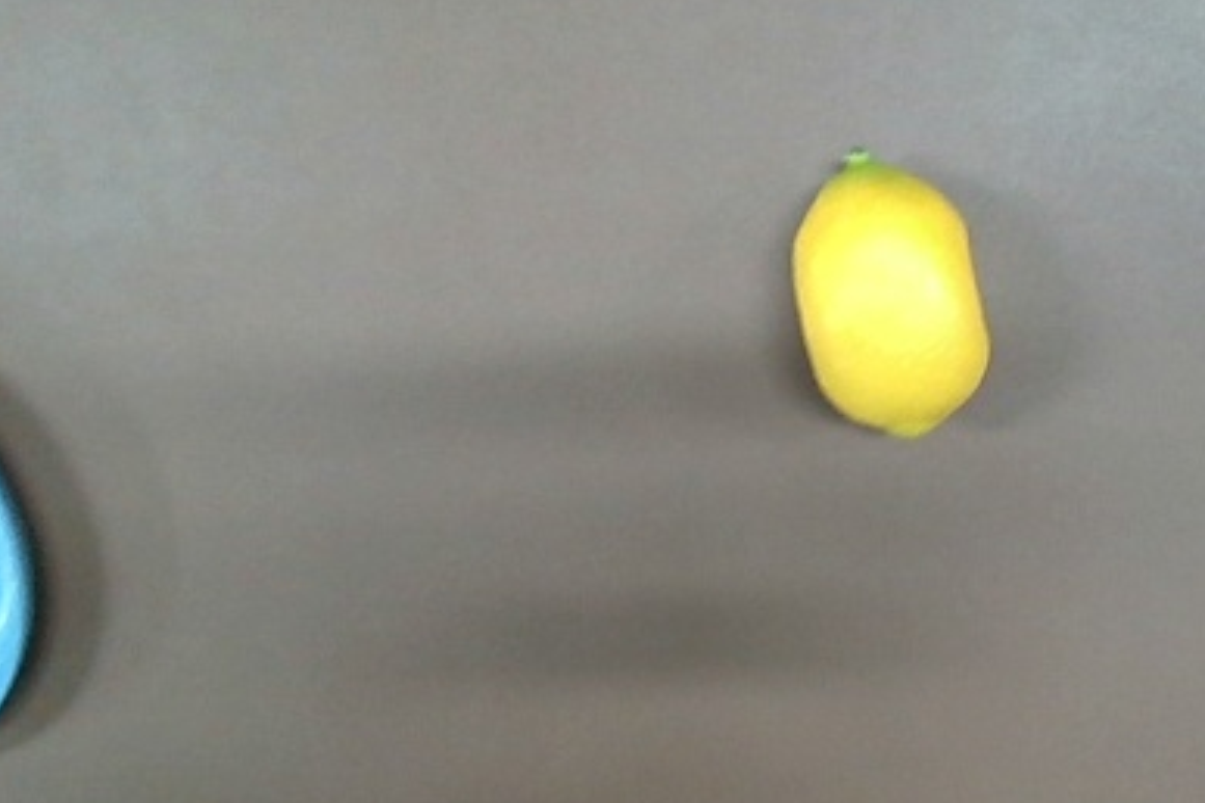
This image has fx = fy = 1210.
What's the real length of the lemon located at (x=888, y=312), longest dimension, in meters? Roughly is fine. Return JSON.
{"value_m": 0.09}
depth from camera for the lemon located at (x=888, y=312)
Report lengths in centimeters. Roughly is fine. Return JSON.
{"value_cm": 37}
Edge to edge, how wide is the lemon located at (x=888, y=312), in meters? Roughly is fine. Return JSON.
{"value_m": 0.06}
